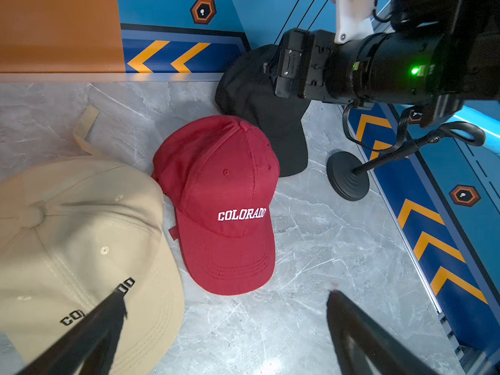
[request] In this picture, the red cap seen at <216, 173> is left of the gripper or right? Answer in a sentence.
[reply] The answer is left.
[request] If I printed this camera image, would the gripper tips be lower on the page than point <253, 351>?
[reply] No.
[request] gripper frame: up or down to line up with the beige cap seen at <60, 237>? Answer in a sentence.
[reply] You'd move down.
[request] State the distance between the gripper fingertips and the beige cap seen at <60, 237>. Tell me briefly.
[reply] 0.156 meters.
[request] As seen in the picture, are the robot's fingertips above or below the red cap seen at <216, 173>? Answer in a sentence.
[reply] In the picture, the robot's fingertips are below the red cap seen at <216, 173>.
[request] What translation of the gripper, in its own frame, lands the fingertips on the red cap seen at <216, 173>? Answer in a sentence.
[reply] Move 0.015 meters to the left, 0.024 meters down and 0.186 meters forward.
